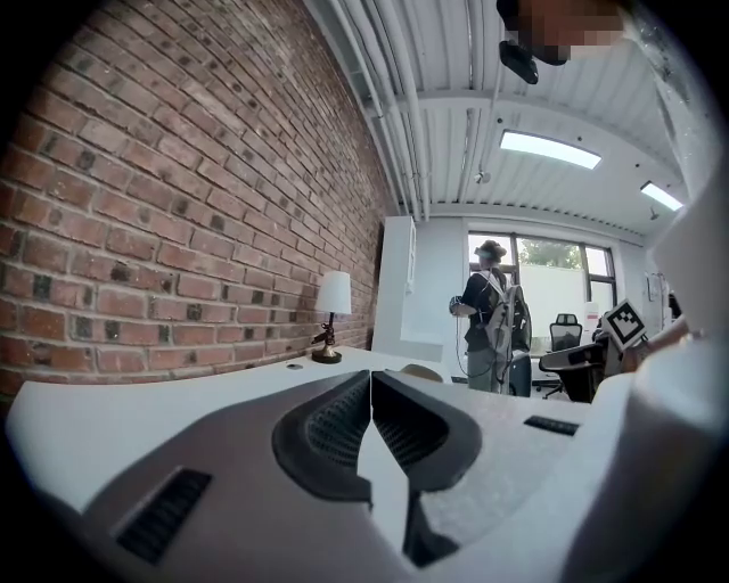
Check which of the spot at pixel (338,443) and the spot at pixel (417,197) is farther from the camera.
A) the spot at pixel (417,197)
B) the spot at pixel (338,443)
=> A)
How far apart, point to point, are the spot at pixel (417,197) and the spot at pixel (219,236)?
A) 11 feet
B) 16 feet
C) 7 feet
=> C)
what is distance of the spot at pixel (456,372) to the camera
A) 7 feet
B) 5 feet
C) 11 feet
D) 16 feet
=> A)
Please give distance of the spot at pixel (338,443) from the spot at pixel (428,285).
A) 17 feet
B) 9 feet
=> B)
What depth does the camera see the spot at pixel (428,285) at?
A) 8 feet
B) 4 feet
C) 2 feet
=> A)
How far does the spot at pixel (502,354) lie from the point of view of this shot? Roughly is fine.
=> 3 feet
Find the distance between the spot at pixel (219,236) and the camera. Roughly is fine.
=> 1 foot
